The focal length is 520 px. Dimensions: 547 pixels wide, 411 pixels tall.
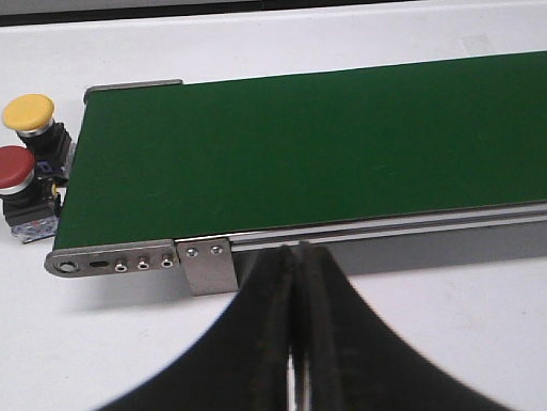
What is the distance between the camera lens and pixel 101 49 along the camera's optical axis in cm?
56.9

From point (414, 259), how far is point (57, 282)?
10.55 inches

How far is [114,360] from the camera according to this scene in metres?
0.37

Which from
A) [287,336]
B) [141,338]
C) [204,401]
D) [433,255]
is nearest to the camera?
[204,401]

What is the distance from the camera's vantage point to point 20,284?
1.326ft

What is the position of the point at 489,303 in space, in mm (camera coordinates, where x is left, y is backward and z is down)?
(-154, -375, 69)

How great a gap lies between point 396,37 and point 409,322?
1.080ft

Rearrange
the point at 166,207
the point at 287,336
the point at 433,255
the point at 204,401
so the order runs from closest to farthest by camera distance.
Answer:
the point at 204,401
the point at 287,336
the point at 166,207
the point at 433,255

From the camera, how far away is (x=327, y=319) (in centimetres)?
8.3

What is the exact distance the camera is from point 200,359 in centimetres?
7.3

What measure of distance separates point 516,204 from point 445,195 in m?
0.04

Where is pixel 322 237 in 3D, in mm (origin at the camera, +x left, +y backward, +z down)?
(-32, -345, 21)

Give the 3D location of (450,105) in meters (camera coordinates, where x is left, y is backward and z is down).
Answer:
(-0.136, -0.394, -0.077)

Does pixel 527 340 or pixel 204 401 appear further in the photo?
pixel 527 340

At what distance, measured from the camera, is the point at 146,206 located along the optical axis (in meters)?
0.35

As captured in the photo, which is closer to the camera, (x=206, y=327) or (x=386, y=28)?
(x=206, y=327)

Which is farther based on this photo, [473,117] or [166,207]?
[473,117]

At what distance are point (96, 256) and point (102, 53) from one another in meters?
0.31

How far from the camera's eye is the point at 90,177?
0.37 m

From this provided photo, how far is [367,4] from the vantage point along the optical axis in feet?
1.97

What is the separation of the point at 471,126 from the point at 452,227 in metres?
0.08

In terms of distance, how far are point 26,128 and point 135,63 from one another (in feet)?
0.60

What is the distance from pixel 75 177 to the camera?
372mm
